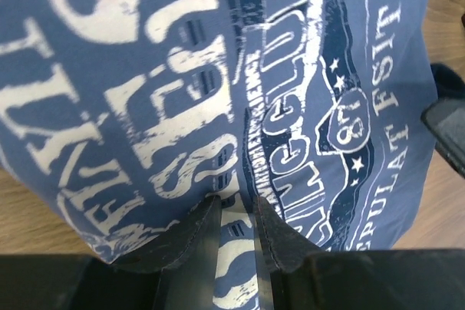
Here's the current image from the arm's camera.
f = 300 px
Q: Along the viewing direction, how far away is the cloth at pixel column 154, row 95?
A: 10.6 cm
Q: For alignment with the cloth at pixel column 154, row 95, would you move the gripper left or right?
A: Left
